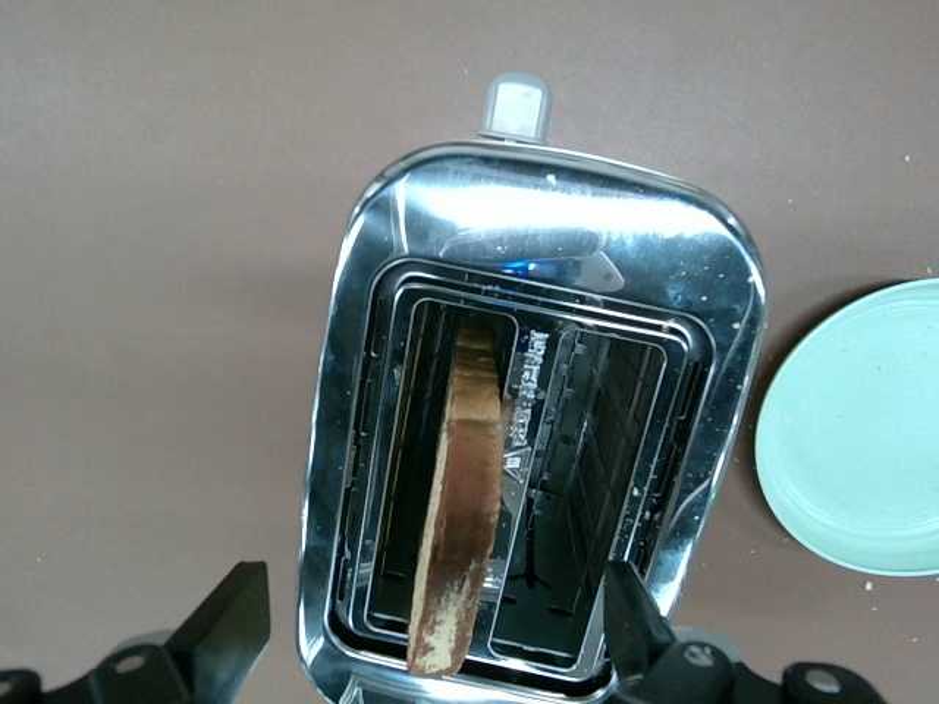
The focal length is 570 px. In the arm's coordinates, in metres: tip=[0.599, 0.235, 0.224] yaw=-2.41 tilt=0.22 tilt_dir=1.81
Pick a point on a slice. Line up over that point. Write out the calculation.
Slice: at (458, 539)
Spot straight below the gripper: (440, 565)
Error right in the image ≈ 0.006 m
Error up in the image ≈ 0.008 m
Image right, in the arm's axes = (cos(yaw), sin(yaw)) = (cos(-2.41), sin(-2.41)) = (-0.744, -0.668)
Image up, in the arm's axes = (-sin(yaw), cos(yaw)) = (0.668, -0.744)
Move = error right * image right + error up * image up = 0.006 * (-0.744, -0.668) + 0.008 * (0.668, -0.744) = (0.001, -0.010) m
Goal = tip + move = (0.599, 0.235) + (0.001, -0.010) = (0.600, 0.225) m
Length of the move = sqrt(0.001^2 + (-0.010)^2) = 0.010 m
Lined up to begin with (within 0.02 m)? 0.010 < 0.02, so yes
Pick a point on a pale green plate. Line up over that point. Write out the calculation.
Pale green plate: at (848, 414)
Spot straight below the gripper: (440, 565)
Error right in the image ≈ 0.234 m
Error up in the image ≈ -0.037 m (measured in the arm's xy plane; from this camera angle, the point appears above the landing spot)
Image right, in the arm's axes = (cos(yaw), sin(yaw)) = (cos(-2.41), sin(-2.41)) = (-0.744, -0.668)
Image up, in the arm's axes = (-sin(yaw), cos(yaw)) = (0.668, -0.744)
Move = error right * image right + error up * image up = 0.234 * (-0.744, -0.668) + (-0.037) * (0.668, -0.744) = (-0.199, -0.129) m
Goal = tip + move = (0.599, 0.235) + (-0.199, -0.129) = (0.400, 0.106) m
Length of the move = sqrt((-0.199)^2 + (-0.129)^2) = 0.237 m
Lined up to begin with (within 0.02 m)? 0.237 >= 0.02, so no
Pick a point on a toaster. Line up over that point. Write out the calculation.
Toaster: at (611, 277)
Spot straight below the gripper: (440, 565)
Error right in the image ≈ 0.052 m
Error up in the image ≈ 0.079 m
Image right, in the arm's axes = (cos(yaw), sin(yaw)) = (cos(-2.41), sin(-2.41)) = (-0.744, -0.668)
Image up, in the arm's axes = (-sin(yaw), cos(yaw)) = (0.668, -0.744)
Move = error right * image right + error up * image up = 0.052 * (-0.744, -0.668) + 0.079 * (0.668, -0.744) = (0.014, -0.094) m
Goal = tip + move = (0.599, 0.235) + (0.014, -0.094) = (0.613, 0.141) m
Length of the move = sqrt(0.014^2 + (-0.094)^2) = 0.095 m
Lined up to begin with (within 0.02 m)? 0.095 >= 0.02, so no
